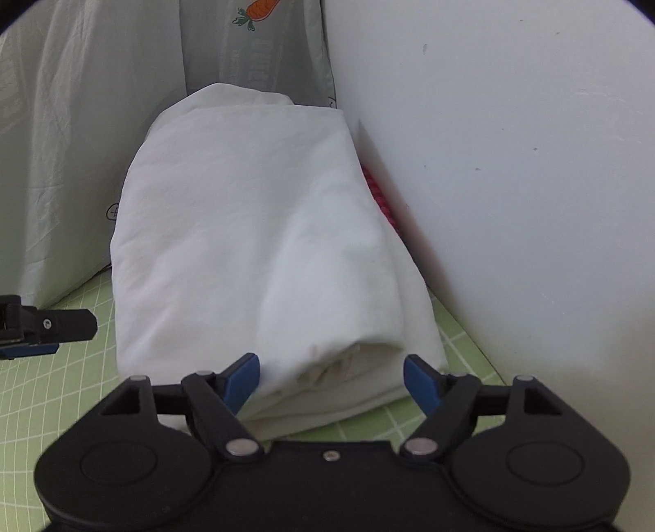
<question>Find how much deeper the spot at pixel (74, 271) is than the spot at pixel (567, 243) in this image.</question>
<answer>Depth difference is 20.6 centimeters.</answer>
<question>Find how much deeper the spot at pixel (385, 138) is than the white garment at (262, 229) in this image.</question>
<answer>Depth difference is 3.9 centimeters.</answer>
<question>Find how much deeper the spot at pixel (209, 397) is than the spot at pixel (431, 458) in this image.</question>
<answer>Depth difference is 2.4 centimeters.</answer>
